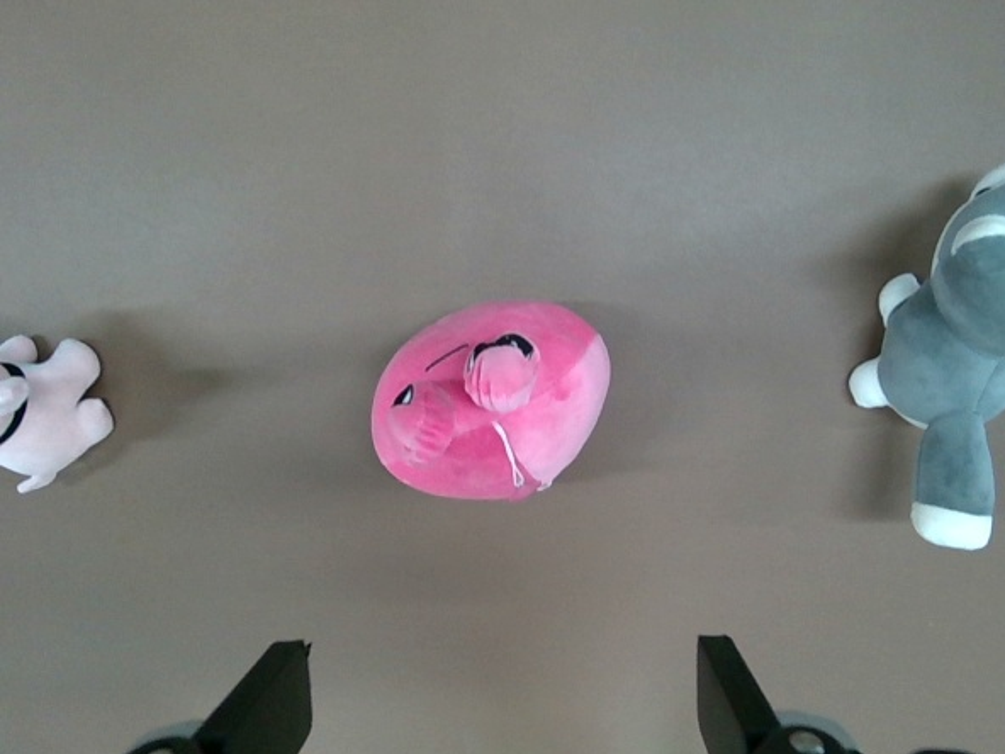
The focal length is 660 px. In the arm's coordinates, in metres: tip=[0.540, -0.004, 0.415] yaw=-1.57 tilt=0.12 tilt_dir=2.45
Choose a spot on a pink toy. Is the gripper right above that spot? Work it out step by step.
Pink toy: pixel (491, 399)
Where the gripper would land: (561, 409)
Gap right in the picture ~ -0.038 m
Gap up in the picture ~ 0.018 m
Picture right, in the arm's axes = (cos(yaw), sin(yaw)) = (cos(-1.57), sin(-1.57)) = (0.001, -1.000)
Picture up, in the arm's axes = (-sin(yaw), cos(yaw)) = (1.000, 0.001)
Move = gap right * picture right + gap up * picture up = -0.038 * (0.001, -1.000) + 0.018 * (1.000, 0.001) = (0.018, 0.038) m
Goal = tip + move = (0.540, -0.004) + (0.018, 0.038) = (0.558, 0.034) m
Distance to move = sqrt(0.018**2 + 0.038**2) = 0.042 m
Lined up (within 0.02 m)? 0.042 >= 0.02, so no
